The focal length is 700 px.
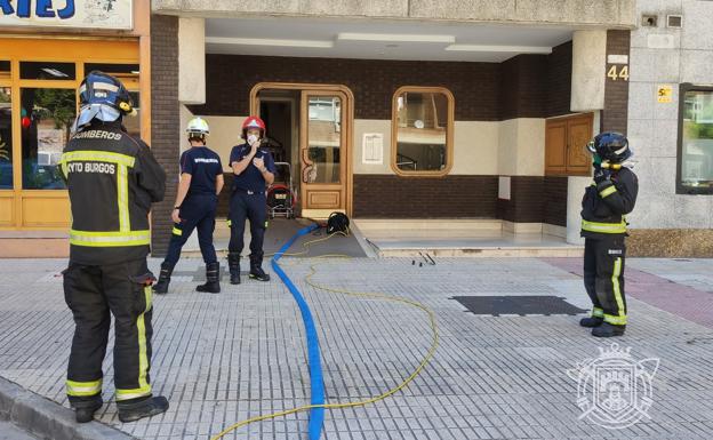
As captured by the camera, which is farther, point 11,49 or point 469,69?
point 469,69

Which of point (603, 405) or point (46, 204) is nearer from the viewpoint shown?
point (603, 405)

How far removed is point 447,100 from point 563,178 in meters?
3.07

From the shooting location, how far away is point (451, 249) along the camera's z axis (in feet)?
37.3

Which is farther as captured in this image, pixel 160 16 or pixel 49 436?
pixel 160 16

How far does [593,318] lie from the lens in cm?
683

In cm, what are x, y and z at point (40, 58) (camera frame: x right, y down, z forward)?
(-490, -250, 1090)

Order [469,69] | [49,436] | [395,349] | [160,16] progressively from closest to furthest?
[49,436] < [395,349] < [160,16] < [469,69]

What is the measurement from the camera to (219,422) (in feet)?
14.4

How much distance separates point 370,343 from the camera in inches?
246

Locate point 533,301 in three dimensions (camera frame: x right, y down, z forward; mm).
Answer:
(2039, 937, 8117)

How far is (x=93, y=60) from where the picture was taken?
10898 millimetres

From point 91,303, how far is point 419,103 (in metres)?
10.9

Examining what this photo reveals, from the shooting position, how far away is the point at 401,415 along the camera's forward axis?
4.55m

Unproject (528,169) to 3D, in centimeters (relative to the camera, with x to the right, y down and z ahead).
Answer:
(334, -98, 1364)

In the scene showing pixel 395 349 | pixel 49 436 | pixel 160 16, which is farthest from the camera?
pixel 160 16

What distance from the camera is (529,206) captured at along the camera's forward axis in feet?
44.9

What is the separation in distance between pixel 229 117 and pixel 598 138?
28.6 ft

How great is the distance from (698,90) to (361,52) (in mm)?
5923

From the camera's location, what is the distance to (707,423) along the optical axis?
446cm

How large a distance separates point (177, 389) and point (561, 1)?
877cm

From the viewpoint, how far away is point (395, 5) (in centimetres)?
1068

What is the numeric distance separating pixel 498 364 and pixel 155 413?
8.86 feet
